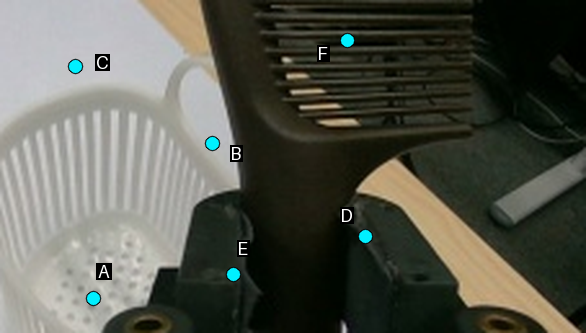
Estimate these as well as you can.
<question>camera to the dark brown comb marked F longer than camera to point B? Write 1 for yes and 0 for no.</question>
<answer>0</answer>
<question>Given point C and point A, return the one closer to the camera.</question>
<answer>point A</answer>
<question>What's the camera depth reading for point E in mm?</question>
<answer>74 mm</answer>
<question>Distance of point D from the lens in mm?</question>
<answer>86 mm</answer>
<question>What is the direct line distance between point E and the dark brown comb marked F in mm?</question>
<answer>42 mm</answer>
